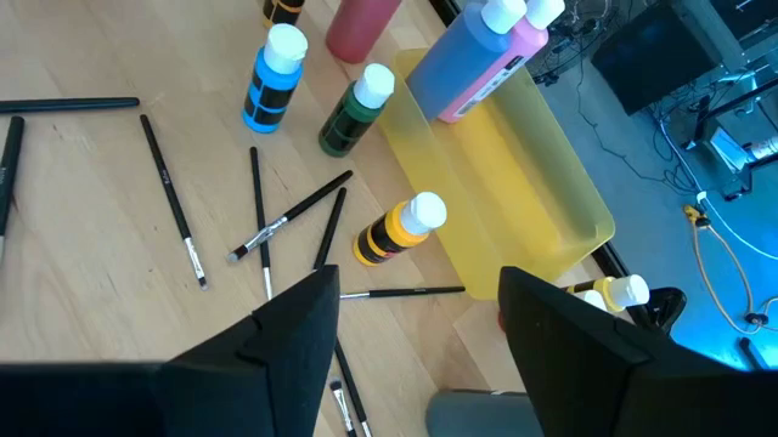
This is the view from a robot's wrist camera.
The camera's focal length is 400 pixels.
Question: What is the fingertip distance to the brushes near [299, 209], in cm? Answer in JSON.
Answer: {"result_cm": 23.6}

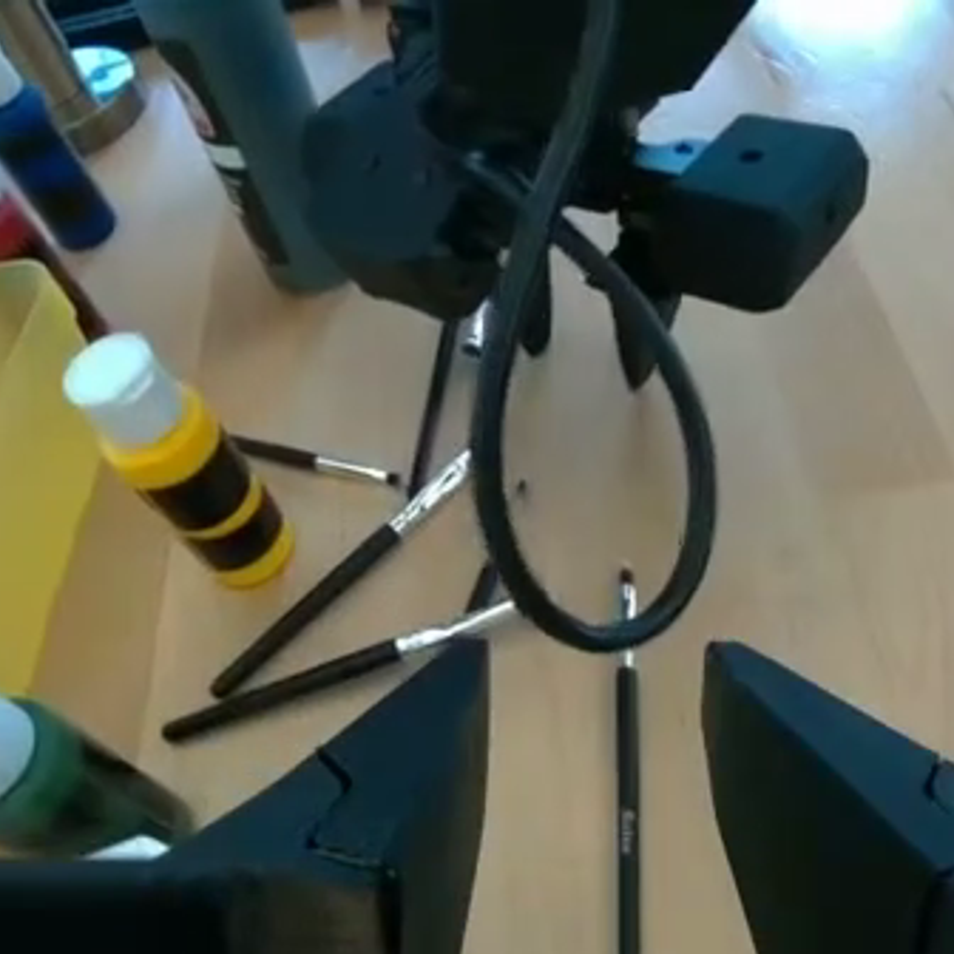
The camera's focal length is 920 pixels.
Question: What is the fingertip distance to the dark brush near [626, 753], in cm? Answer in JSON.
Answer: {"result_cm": 16.7}

